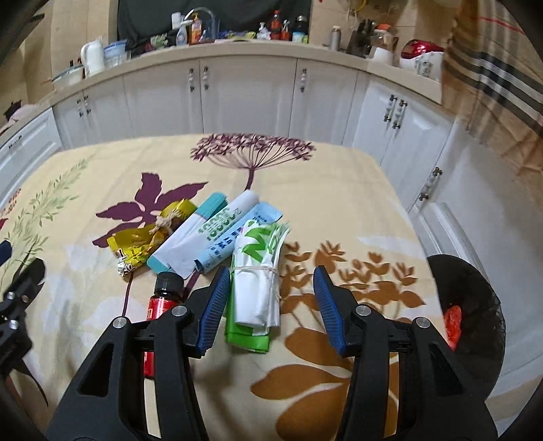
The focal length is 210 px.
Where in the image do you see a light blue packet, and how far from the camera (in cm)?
(228, 243), 14.4 cm

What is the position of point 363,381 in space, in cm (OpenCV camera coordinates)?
(2.6, 4.7, 4.3)

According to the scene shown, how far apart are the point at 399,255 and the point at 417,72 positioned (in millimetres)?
854

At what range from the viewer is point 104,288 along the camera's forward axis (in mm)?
121

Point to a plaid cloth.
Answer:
[502, 68]

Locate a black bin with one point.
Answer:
[471,325]

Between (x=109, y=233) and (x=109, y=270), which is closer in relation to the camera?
(x=109, y=270)

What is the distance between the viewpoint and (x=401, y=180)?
623 mm

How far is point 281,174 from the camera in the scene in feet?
0.76

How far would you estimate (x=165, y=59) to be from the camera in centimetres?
65.0

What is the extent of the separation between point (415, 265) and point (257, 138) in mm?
260

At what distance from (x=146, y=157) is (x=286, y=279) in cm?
25.8

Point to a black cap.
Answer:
[169, 284]

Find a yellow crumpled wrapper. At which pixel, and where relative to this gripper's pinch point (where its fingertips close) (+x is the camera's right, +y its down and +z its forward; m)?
(149, 237), offset (-0.097, -0.022, 0.012)

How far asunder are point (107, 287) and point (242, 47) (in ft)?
3.10

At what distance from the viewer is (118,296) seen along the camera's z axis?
0.12 m

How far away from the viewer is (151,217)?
177 mm

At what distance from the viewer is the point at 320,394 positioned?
0.09 m

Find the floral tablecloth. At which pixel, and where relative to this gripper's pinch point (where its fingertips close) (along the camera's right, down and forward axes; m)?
[339,189], offset (0.072, -0.068, 0.089)

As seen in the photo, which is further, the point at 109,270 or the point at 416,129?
the point at 416,129

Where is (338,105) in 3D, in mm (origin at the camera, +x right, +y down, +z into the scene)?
(320, -552, 880)

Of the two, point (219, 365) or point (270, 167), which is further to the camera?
point (270, 167)

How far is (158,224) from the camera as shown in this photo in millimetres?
143
